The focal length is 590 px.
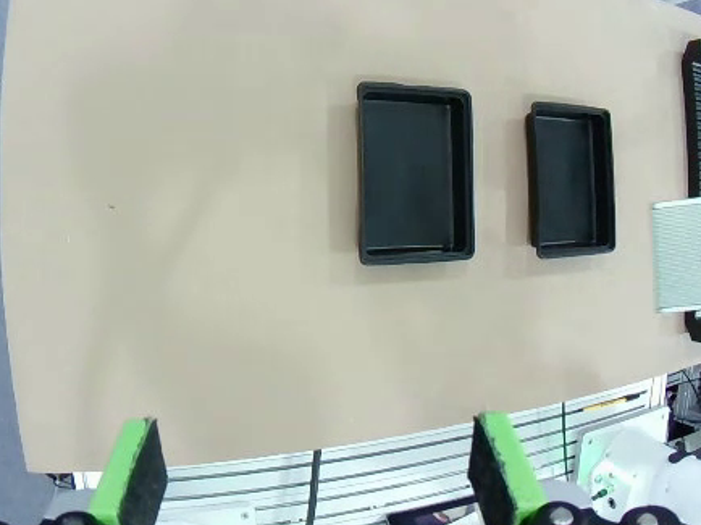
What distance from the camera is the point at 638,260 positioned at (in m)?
0.79

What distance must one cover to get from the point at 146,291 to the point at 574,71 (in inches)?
23.66

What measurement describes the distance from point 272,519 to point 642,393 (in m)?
0.72

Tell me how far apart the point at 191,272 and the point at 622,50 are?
0.67 meters

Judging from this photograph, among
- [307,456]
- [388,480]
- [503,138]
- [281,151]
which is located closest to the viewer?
[281,151]

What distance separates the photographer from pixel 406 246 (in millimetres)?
646

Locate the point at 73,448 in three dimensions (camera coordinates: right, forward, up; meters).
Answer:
(-0.284, 0.535, -0.195)

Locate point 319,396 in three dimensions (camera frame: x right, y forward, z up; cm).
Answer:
(-3.4, 62.6, -14.7)

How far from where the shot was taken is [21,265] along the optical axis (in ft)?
1.65

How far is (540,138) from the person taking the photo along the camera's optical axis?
0.70 meters

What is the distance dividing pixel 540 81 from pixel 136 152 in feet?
1.63

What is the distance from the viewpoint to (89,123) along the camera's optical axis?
51.3cm

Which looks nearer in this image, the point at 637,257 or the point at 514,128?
the point at 514,128

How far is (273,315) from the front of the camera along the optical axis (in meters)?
0.60

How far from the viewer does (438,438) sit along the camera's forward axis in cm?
85.2

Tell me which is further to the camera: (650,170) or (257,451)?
(650,170)

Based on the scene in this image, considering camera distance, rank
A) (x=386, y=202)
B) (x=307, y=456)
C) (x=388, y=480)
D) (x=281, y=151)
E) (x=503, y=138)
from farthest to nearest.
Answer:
(x=388, y=480), (x=307, y=456), (x=503, y=138), (x=386, y=202), (x=281, y=151)

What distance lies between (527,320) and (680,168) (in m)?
0.38

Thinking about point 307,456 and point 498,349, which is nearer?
point 498,349

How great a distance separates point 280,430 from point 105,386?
0.632ft

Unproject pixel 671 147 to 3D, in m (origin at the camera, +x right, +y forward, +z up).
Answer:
(0.499, 0.798, 0.174)

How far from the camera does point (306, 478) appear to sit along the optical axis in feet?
2.55

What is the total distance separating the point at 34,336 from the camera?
1.683ft
